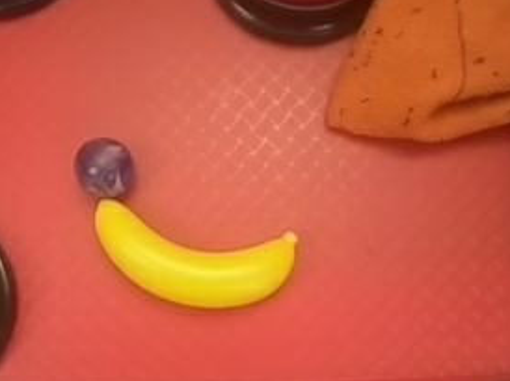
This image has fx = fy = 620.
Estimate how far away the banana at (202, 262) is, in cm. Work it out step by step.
Actual span ≈ 8.0 cm
Endpoints: (101, 243), (287, 278)
Span in pixels = √((287 − 101)² + (278 − 243)²) = 189 px
Depth = focal length × actual span / span in pixels = 620 × 8.0 / 189 = 26.2 cm
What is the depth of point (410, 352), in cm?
27.8
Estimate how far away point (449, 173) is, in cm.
28.1
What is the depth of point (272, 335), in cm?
27.7
